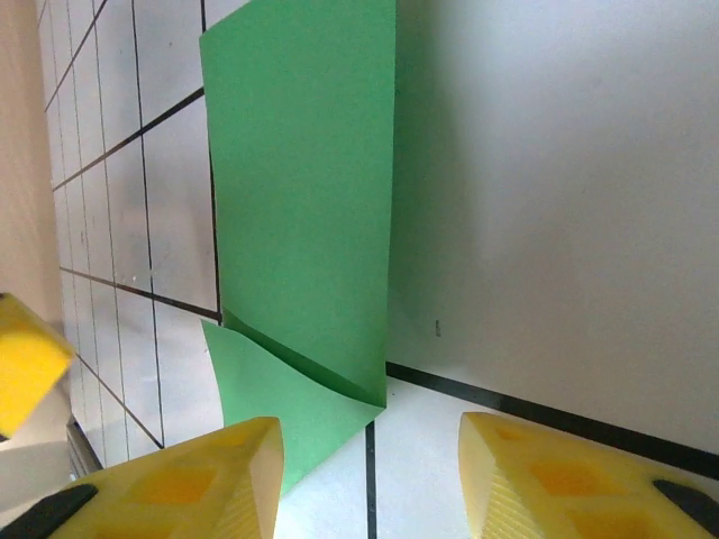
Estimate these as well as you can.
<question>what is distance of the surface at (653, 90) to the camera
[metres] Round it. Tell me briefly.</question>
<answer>Approximately 0.07 m.</answer>
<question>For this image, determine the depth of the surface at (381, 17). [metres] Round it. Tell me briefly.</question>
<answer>Looks like 0.09 m.</answer>
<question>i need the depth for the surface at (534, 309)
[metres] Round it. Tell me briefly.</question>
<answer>Roughly 0.09 m from the viewpoint.</answer>
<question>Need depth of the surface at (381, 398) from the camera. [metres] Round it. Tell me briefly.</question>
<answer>0.11 m, roughly.</answer>
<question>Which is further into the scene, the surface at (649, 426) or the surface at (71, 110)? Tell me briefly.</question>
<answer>That's the surface at (71, 110).</answer>
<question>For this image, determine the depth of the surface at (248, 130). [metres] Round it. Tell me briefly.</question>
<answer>Around 0.14 m.</answer>
